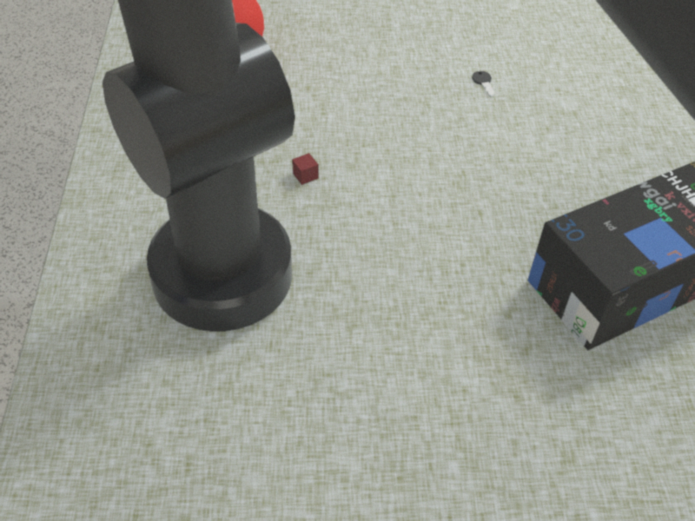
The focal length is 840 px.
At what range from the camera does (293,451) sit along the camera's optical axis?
55.1cm

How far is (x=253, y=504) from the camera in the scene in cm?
52.6

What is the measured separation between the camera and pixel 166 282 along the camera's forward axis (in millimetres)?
596

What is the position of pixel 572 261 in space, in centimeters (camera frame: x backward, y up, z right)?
(-58.6, -0.1, 15.7)

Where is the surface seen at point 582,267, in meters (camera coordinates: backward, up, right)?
(-0.578, -0.005, 0.162)

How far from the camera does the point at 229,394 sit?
578 mm

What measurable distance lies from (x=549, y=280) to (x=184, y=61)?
31.4 centimetres

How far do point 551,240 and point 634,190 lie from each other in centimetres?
8.0

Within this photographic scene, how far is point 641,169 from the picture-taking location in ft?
2.419

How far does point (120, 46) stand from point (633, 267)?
54.5cm

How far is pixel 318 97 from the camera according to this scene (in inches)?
31.17

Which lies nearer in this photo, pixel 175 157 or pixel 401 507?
pixel 175 157

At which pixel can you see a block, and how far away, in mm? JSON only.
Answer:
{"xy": [305, 168], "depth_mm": 703}

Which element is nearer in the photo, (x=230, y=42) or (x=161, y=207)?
(x=230, y=42)

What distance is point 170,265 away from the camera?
23.90 inches

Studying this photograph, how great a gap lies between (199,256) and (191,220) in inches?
1.39

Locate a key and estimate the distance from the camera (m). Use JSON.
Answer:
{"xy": [484, 81], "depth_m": 0.810}

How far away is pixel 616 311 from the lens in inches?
22.92

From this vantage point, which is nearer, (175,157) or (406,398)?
(175,157)
